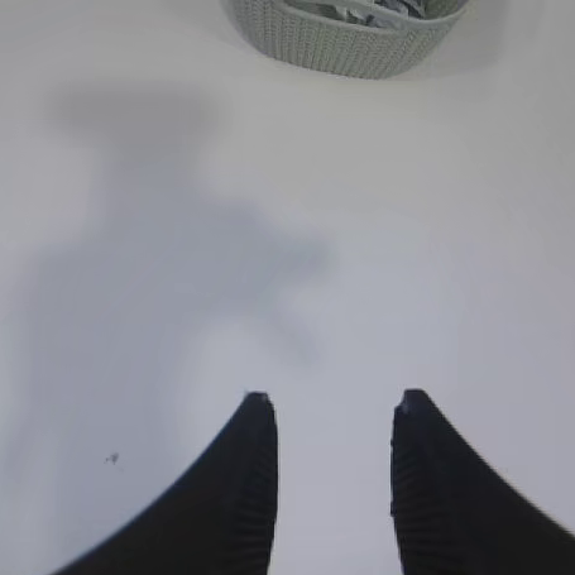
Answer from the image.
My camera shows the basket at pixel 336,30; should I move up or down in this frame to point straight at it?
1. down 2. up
2
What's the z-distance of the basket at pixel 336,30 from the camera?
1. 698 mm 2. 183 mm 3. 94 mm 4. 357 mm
4
